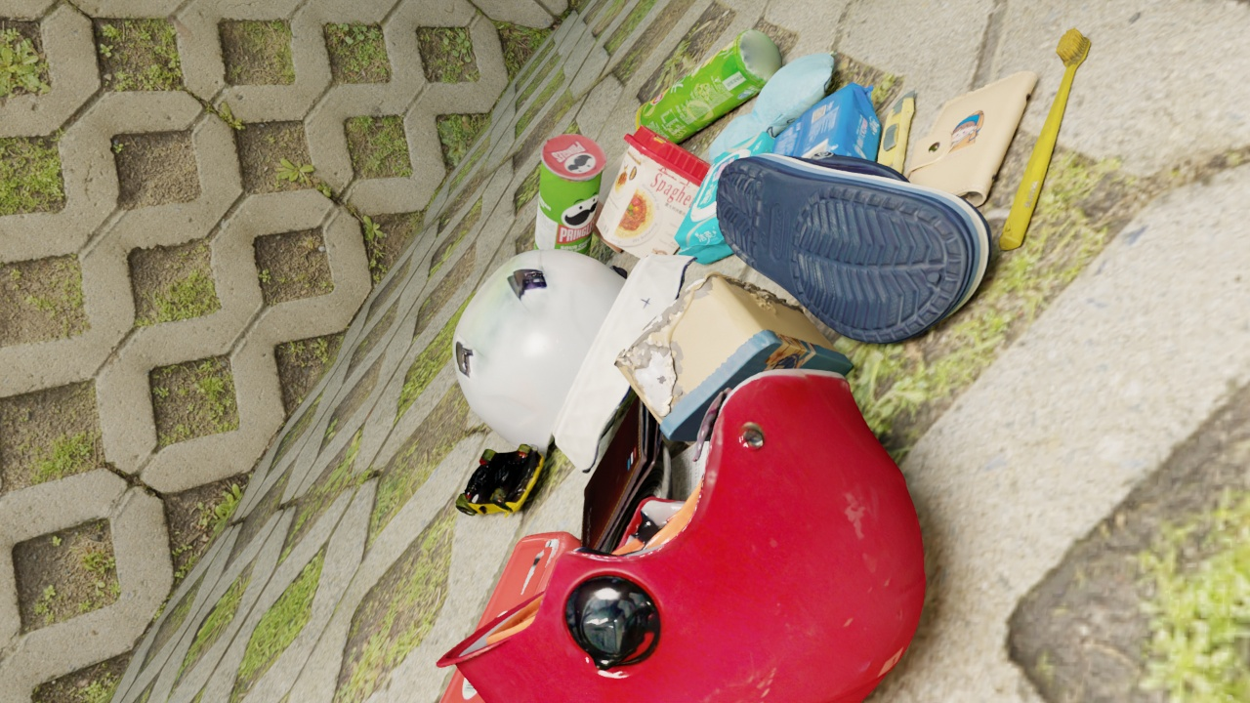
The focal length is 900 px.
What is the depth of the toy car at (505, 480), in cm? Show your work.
Endpoints: (456, 507), (544, 457)
Physical size ≈ 10.4 cm
Size in the image = √((544 - 456)² + (507 - 457)²) = 101 px
Distance = focal length · physical size / size in the image = 900 · 10.4 / 101 = 92.7 cm
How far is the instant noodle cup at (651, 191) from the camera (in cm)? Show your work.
Endpoints: (662, 137), (618, 251)
Physical size ≈ 13.6 cm
Size in the image = √((662 - 618)² + (251 - 137)²) = 122 px
Distance = focal length · physical size / size in the image = 900 · 13.6 / 122 = 100.3 cm
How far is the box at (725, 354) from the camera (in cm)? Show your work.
Endpoints: (650, 412), (801, 309)
Physical size ≈ 11.6 cm
Size in the image = √((801 - 650)² + (412 - 309)²) = 183 px
Distance = focal length · physical size / size in the image = 900 · 11.6 / 183 = 57.0 cm
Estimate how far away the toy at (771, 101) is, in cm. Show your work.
Endpoints: (708, 158), (833, 57)
Physical size ≈ 17.0 cm
Size in the image = √((833 - 708)² + (158 - 57)²) = 161 px
Distance = focal length · physical size / size in the image = 900 · 17.0 / 161 = 95.0 cm
